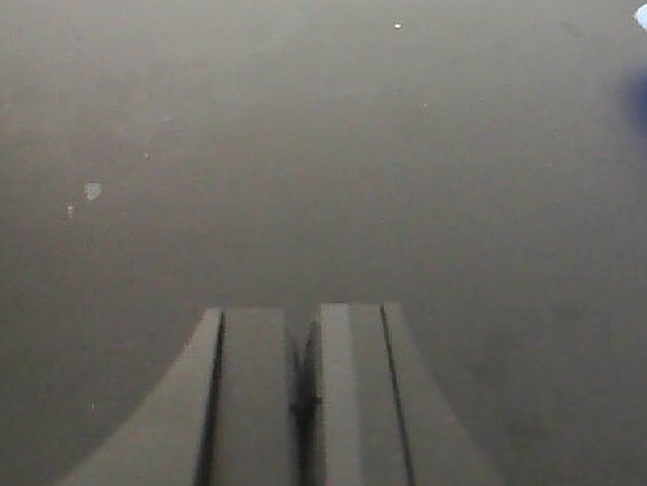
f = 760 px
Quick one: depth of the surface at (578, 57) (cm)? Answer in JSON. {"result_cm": 51}
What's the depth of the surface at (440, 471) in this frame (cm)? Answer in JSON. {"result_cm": 8}
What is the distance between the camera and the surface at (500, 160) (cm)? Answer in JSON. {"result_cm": 41}
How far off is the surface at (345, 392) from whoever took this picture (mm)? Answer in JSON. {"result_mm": 96}
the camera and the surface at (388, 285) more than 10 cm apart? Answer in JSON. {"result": true}
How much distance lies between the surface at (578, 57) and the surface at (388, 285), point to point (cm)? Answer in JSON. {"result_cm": 27}
